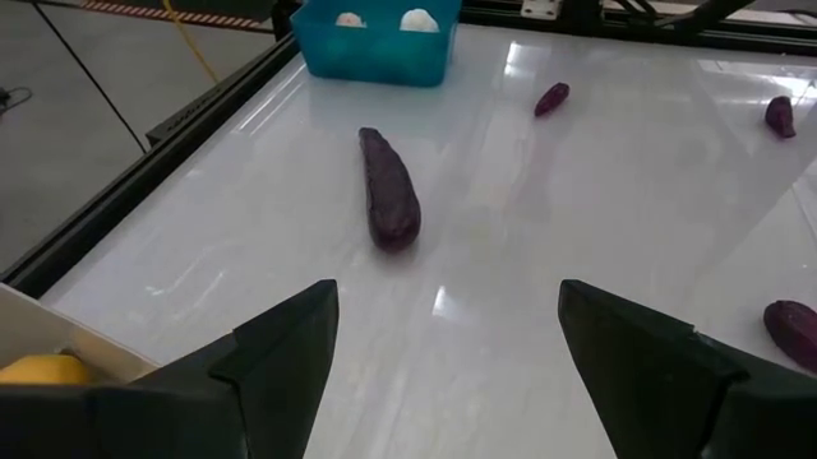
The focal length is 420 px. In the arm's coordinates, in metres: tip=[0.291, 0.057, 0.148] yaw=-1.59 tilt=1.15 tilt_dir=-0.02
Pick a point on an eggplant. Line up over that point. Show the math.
Eggplant: at (392, 203)
Where the gripper would land: below the picture
Gap right in the picture: about -0.026 m
Gap up in the picture: about 0.175 m
Picture right, in the arm's axes = (cos(yaw), sin(yaw)) = (cos(-1.59), sin(-1.59)) = (-0.019, -1.000)
Picture up, in the arm's axes = (-sin(yaw), cos(yaw)) = (1.000, -0.019)
Move = gap right * picture right + gap up * picture up = -0.026 * (-0.019, -1.000) + 0.175 * (1.000, -0.019) = (0.175, 0.023) m
New position = tip + move = (0.291, 0.057) + (0.175, 0.023) = (0.466, 0.080) m
Length of the move = sqrt(0.175^2 + 0.023^2) = 0.177 m
Lined up already (within 0.02 m)? 0.177 >= 0.02, so no
